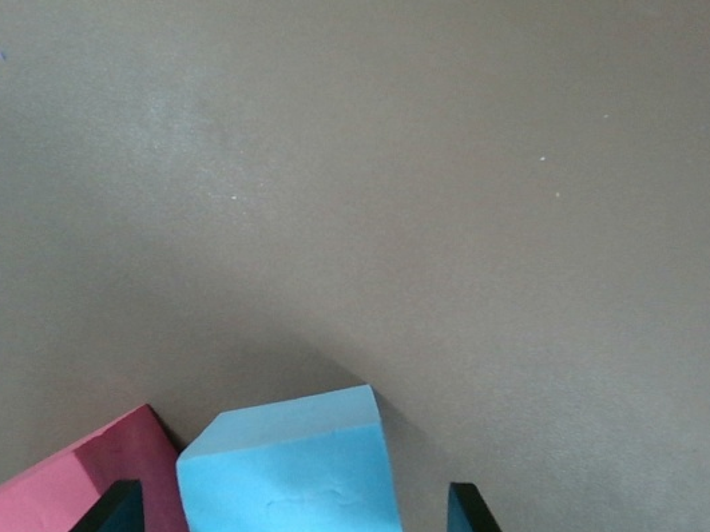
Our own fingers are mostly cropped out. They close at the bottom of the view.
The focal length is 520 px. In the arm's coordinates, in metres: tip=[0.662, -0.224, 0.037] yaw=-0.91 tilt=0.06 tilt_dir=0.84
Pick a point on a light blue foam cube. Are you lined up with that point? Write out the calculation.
Light blue foam cube: at (297, 525)
Spot straight below the gripper: (295, 511)
Offset right in the picture ≈ 0.002 m
Offset up in the picture ≈ 0.002 m
Picture right, in the arm's axes = (cos(yaw), sin(yaw)) = (cos(-0.91), sin(-0.91)) = (0.614, -0.790)
Picture up, in the arm's axes = (-sin(yaw), cos(yaw)) = (0.790, 0.614)
Move = offset right · picture right + offset up · picture up = 0.002 · (0.614, -0.790) + 0.002 · (0.790, 0.614) = (0.003, 0.000) m
New position = tip + move = (0.662, -0.224) + (0.003, 0.000) = (0.665, -0.224) m
Length of the move = √(0.003² + 0.000²) = 0.003 m
Lined up (within 0.02 m)? 0.003 < 0.02, so yes
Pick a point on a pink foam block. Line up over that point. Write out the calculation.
Pink foam block: at (43, 505)
Spot straight below the gripper: (295, 511)
Offset right in the picture ≈ -0.071 m
Offset up in the picture ≈ 0.010 m
Picture right, in the arm's axes = (cos(yaw), sin(yaw)) = (cos(-0.91), sin(-0.91)) = (0.614, -0.790)
Picture up, in the arm's axes = (-sin(yaw), cos(yaw)) = (0.790, 0.614)
Move = offset right · picture right + offset up · picture up = -0.071 · (0.614, -0.790) + 0.010 · (0.790, 0.614) = (-0.036, 0.062) m
New position = tip + move = (0.662, -0.224) + (-0.036, 0.062) = (0.626, -0.162) m
Length of the move = √((-0.036)² + 0.062²) = 0.072 m
Lined up to begin with (within 0.02 m)? 0.072 ≥ 0.02, so no
